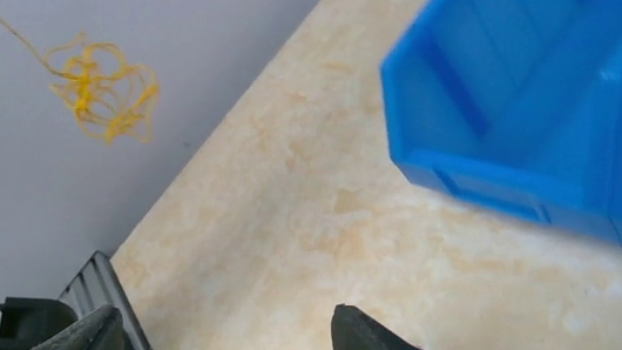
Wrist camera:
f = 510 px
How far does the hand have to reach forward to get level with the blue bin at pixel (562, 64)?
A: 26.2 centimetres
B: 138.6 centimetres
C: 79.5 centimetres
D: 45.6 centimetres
A: 26.2 centimetres
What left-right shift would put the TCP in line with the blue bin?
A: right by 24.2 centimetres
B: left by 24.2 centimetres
A: right by 24.2 centimetres
